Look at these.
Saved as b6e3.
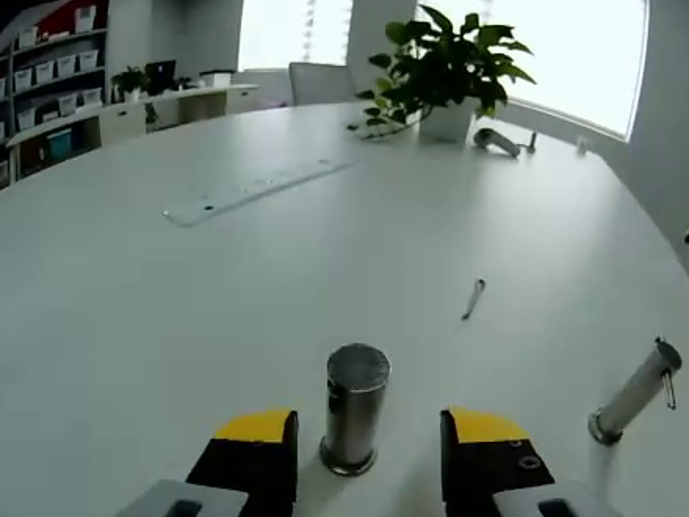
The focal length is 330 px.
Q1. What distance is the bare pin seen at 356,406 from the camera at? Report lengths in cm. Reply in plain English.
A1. The estimated depth of the bare pin seen at 356,406 from the camera is 9.5 cm.

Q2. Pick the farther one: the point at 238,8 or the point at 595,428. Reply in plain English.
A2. As for the point at 238,8 and the point at 595,428, the farther away is the point at 238,8.

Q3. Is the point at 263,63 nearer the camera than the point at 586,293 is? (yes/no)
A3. No

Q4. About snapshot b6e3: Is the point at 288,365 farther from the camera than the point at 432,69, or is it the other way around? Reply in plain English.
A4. Depth comparison of the point at 288,365 and the point at 432,69: the farther is the point at 432,69.

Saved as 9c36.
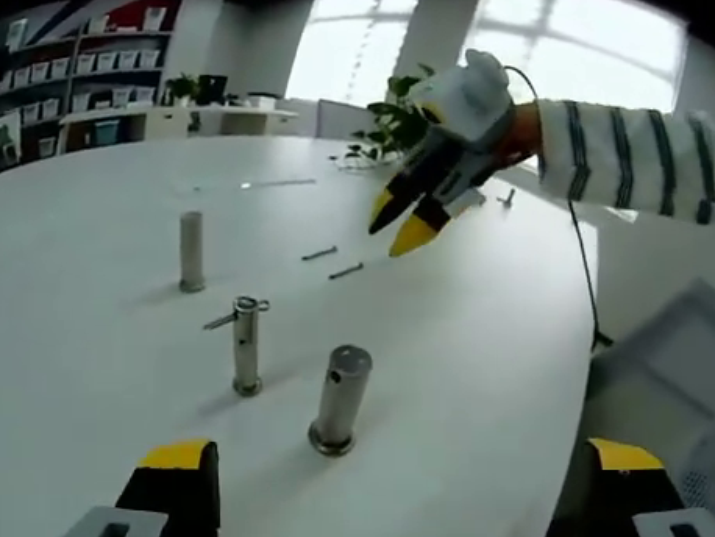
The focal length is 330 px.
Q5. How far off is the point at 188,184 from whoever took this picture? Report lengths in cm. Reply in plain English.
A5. The z-distance from the camera to the point at 188,184 is 50.4 cm.

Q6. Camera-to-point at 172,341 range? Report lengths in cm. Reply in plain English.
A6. The point at 172,341 sits 20.6 cm from the camera.

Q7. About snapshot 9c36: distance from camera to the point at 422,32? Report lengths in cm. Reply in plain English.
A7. The distance from the camera to the point at 422,32 is 247.1 cm.

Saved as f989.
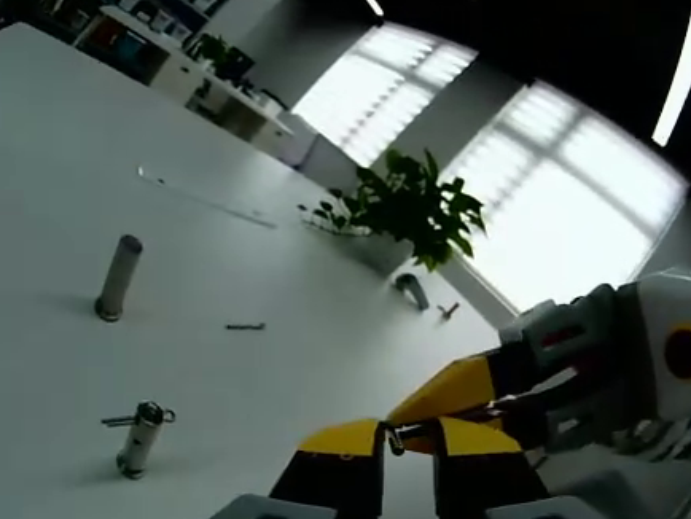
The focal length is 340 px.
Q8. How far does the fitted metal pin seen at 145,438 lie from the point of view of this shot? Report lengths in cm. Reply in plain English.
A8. The distance from the camera to the fitted metal pin seen at 145,438 is 12.1 cm.

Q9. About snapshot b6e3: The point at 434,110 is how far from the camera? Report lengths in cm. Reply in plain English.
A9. The camera is separated from the point at 434,110 by 76.0 cm.

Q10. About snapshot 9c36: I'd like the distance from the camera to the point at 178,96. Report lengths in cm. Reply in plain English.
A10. The distance between the lens and the point at 178,96 is 253.8 cm.

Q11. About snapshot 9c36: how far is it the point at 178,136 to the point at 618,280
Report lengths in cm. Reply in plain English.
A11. Taking depth into account, the point at 178,136 and the point at 618,280 are 366.1 cm apart.

